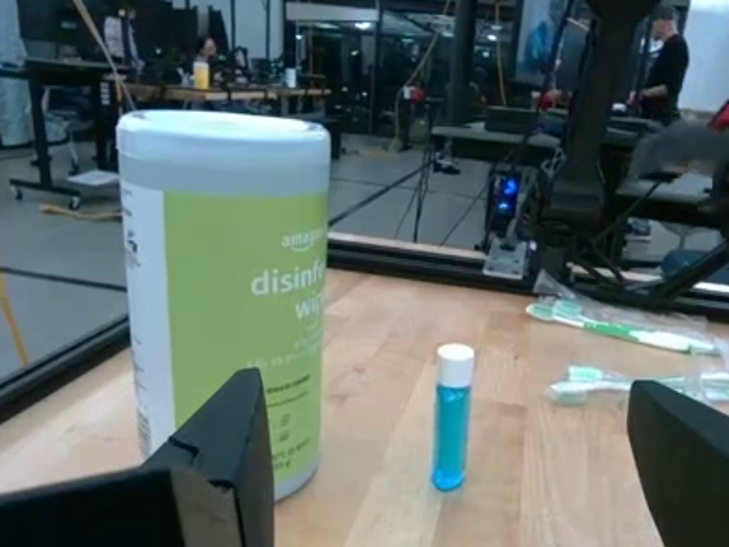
the spot at (486, 460) depth estimate (m) = 0.404
est. distance the spot at (47, 45) to the spot at (588, 451) (m) = 4.426
range to the spot at (672, 454) (m) = 0.086
d_depth(the spot at (47, 45), the spot at (588, 451)) (m) = 3.604
the spot at (140, 274) depth (from camera) (m) = 0.316
more distant: the spot at (212, 330) or the spot at (292, 80) = spot at (292, 80)
